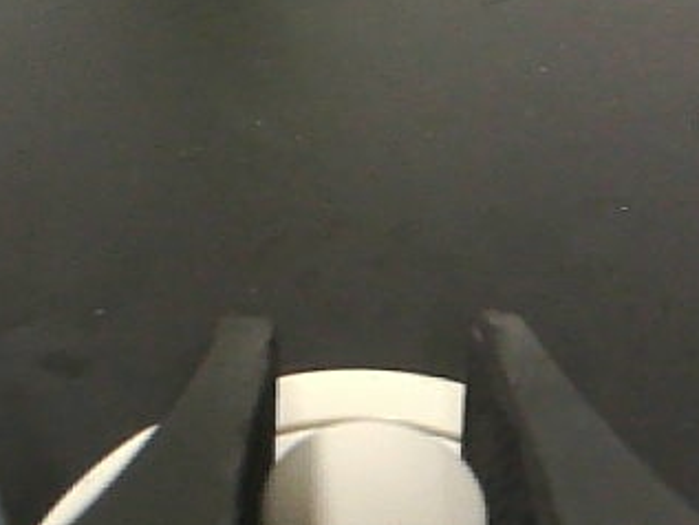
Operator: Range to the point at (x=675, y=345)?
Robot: About 48.7 cm.
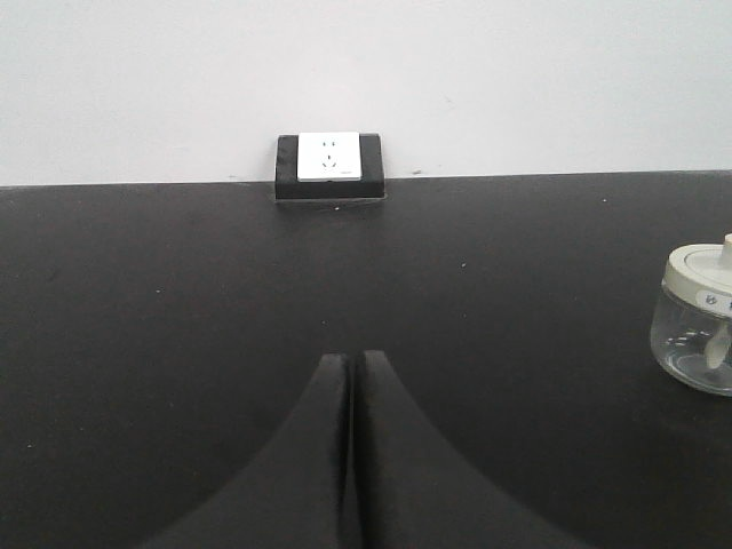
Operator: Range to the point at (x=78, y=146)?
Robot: About 79.9 cm.
